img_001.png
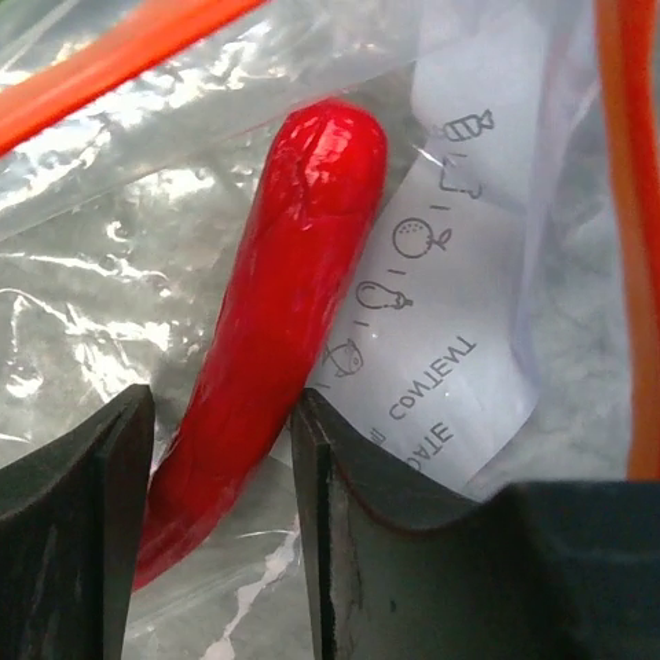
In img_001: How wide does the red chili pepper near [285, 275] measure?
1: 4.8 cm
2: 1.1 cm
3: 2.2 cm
3: 2.2 cm
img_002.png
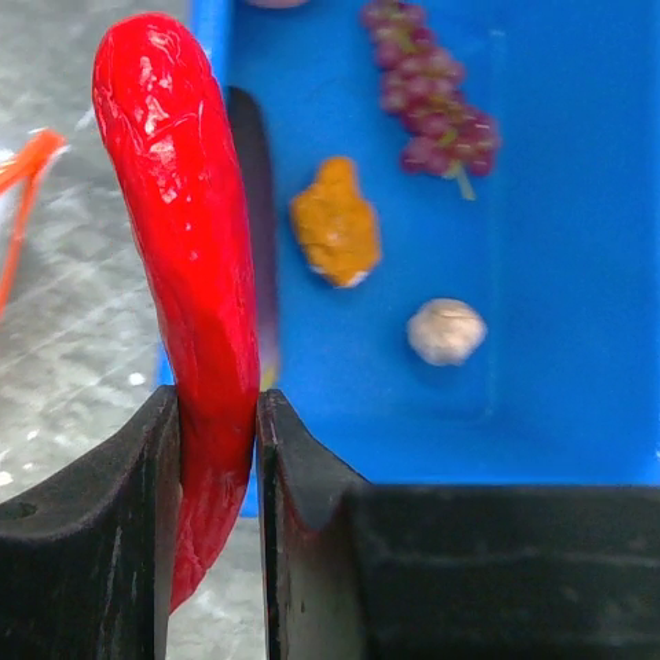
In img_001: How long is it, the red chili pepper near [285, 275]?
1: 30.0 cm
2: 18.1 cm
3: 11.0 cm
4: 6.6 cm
3: 11.0 cm
